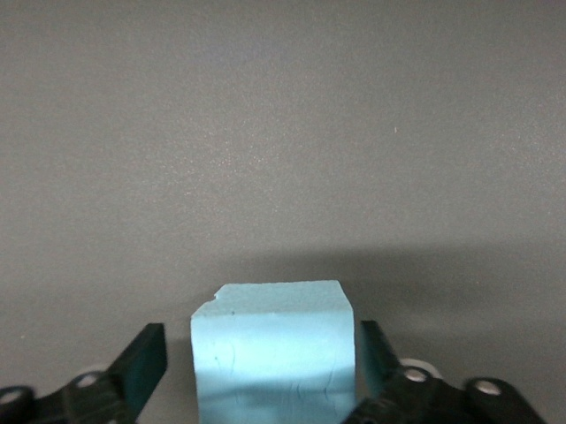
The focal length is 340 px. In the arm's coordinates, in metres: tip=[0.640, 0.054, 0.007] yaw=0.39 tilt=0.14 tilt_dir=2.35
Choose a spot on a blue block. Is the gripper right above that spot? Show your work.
Blue block: pixel (272, 349)
Going straight down, the gripper lands at: (264, 345)
Offset right in the image: about 0.009 m
Offset up in the image: about 0.015 m
Image right, in the arm's axes = (cos(yaw), sin(yaw)) = (cos(0.39), sin(0.39)) = (0.925, 0.380)
Image up, in the arm's axes = (-sin(yaw), cos(yaw)) = (-0.380, 0.925)
Move = offset right * image right + offset up * image up = 0.009 * (0.925, 0.380) + 0.015 * (-0.380, 0.925) = (0.003, 0.017) m
New position = tip + move = (0.640, 0.054) + (0.003, 0.017) = (0.643, 0.071) m
Length of the move = sqrt(0.003^2 + 0.017^2) = 0.017 m
Lined up (within 0.02 m)? 0.017 < 0.02, so yes
